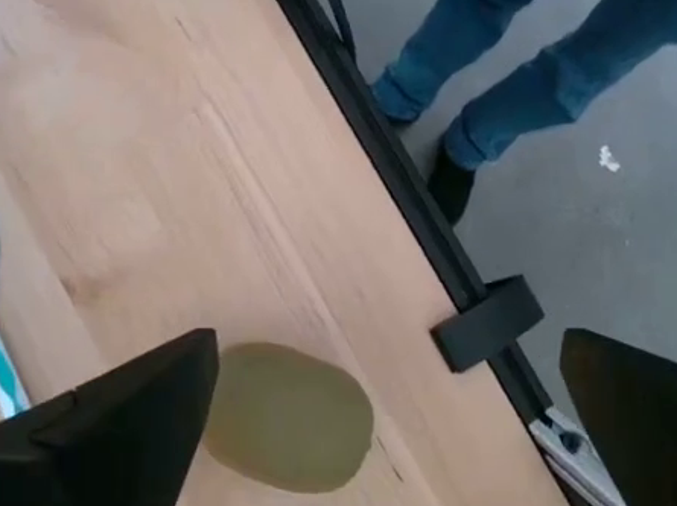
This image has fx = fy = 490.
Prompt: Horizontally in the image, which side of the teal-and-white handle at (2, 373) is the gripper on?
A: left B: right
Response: B

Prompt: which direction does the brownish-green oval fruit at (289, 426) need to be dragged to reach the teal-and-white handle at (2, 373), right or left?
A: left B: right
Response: A

